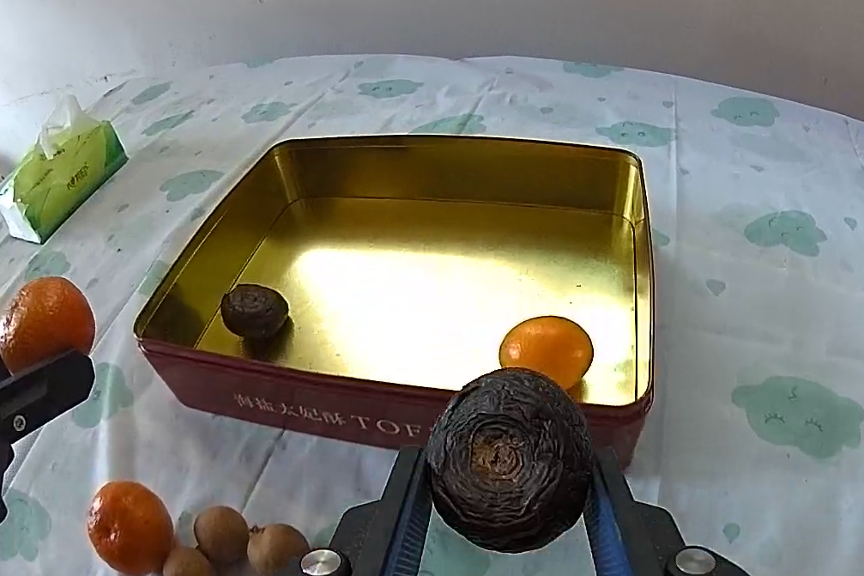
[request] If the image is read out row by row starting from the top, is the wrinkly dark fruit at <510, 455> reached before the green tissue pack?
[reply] no
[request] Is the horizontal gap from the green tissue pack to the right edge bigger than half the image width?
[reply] yes
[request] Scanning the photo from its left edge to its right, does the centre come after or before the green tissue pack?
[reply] after
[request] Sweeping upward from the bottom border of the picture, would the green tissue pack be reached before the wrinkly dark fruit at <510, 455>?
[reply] no
